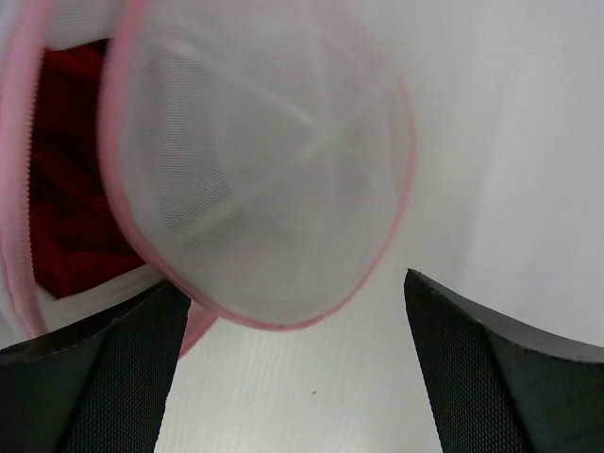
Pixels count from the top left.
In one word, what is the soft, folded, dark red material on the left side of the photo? Fabric
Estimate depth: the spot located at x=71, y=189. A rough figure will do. Depth: 16 cm.
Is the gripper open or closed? The gripper is open.
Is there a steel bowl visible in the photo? No, there is not.
